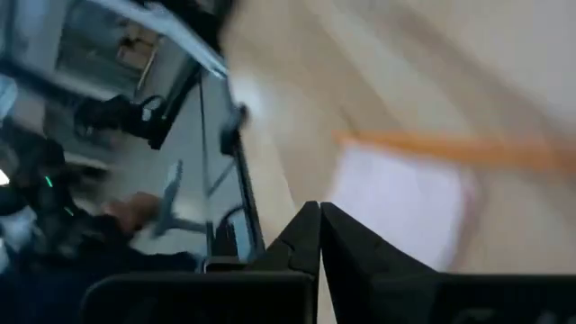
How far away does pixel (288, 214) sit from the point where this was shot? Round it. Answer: approximately 8 inches
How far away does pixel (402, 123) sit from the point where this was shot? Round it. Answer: approximately 6 inches
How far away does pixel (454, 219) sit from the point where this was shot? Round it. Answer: approximately 5 inches
